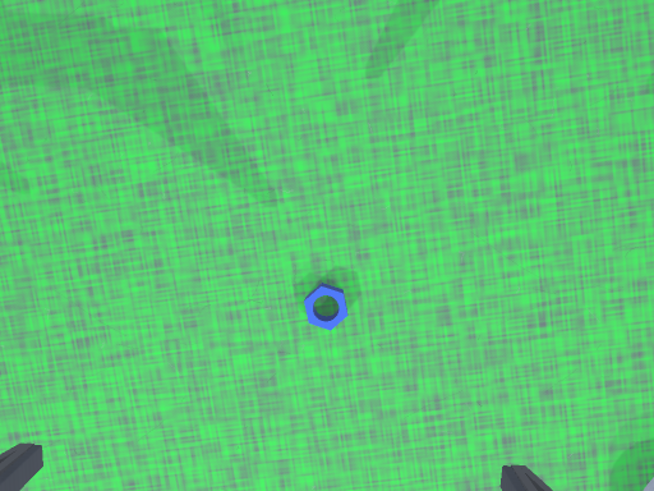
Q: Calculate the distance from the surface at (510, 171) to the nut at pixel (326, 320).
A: 95 mm.
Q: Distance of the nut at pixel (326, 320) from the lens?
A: 193 mm.
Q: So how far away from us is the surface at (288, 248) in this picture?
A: 197 mm.
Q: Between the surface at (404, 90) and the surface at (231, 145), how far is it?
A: 73 mm.
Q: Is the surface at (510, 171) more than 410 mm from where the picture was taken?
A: No.
